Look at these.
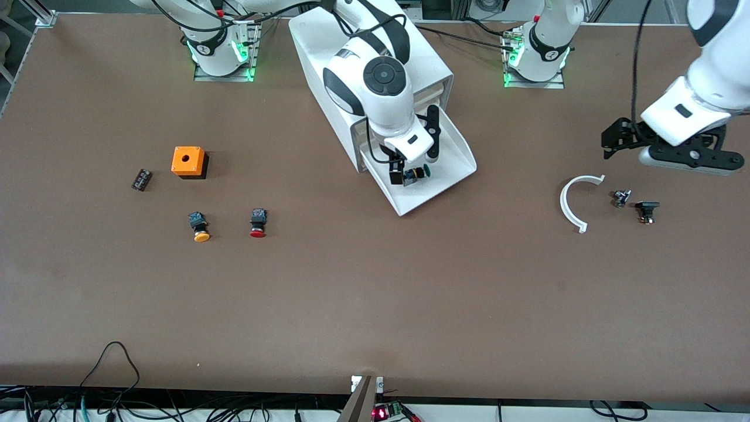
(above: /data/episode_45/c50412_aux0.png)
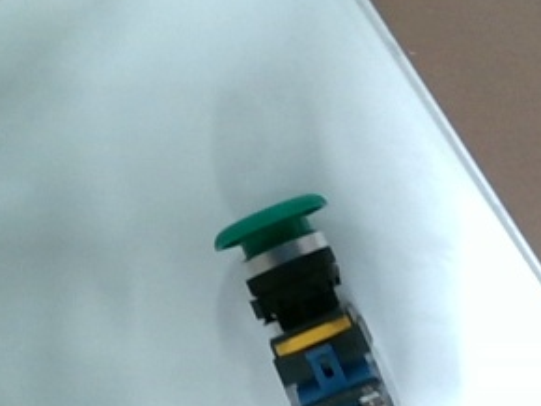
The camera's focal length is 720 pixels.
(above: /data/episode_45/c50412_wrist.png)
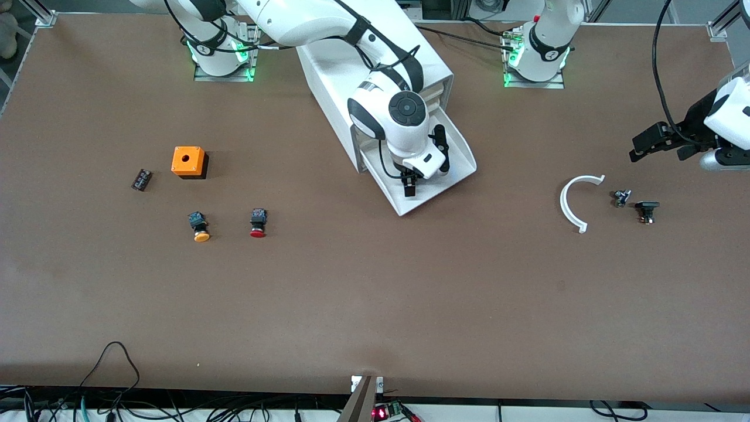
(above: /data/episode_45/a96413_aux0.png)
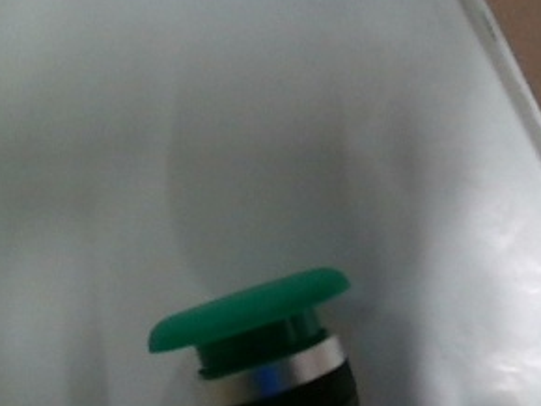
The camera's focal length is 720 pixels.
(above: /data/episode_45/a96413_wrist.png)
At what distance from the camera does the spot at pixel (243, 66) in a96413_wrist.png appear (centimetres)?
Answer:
16.5 centimeters
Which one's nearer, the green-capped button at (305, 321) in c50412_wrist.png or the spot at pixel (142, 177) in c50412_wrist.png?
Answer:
The green-capped button at (305, 321) in c50412_wrist.png
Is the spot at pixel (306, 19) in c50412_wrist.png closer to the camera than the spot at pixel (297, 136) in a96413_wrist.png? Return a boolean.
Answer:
False
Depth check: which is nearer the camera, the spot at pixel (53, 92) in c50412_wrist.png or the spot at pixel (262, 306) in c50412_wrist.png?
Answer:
The spot at pixel (262, 306) in c50412_wrist.png
